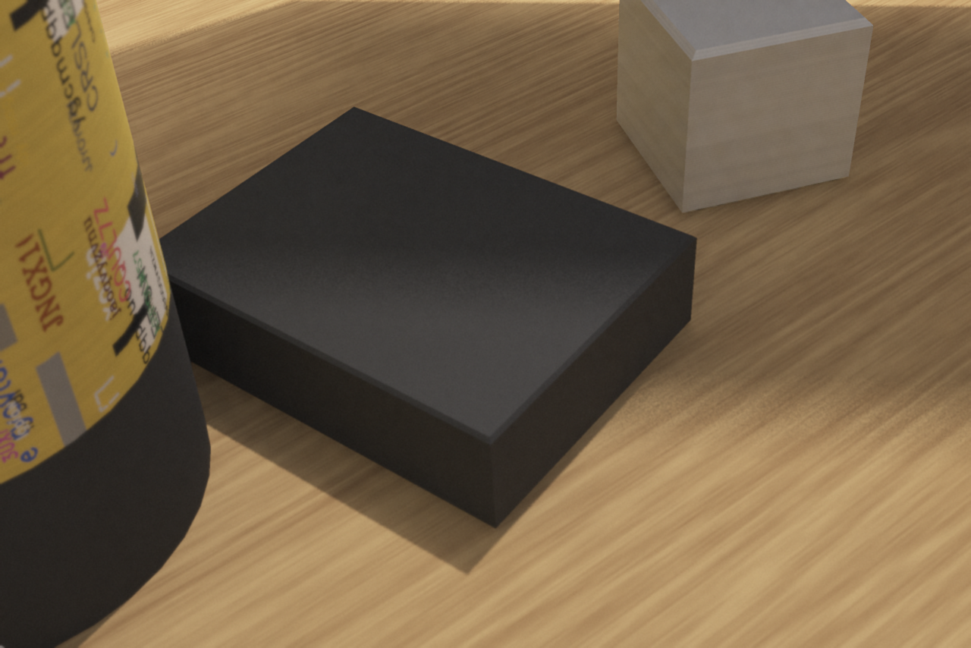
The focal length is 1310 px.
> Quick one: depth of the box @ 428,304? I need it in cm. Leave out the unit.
25.2
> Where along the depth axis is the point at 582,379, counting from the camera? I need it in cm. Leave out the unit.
24.5
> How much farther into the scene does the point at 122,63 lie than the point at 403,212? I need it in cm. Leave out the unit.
10.1
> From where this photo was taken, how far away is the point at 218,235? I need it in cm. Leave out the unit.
27.2
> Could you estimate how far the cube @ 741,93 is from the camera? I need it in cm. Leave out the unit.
29.0
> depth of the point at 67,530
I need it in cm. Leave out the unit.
21.2
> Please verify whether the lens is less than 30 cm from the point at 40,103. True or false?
true
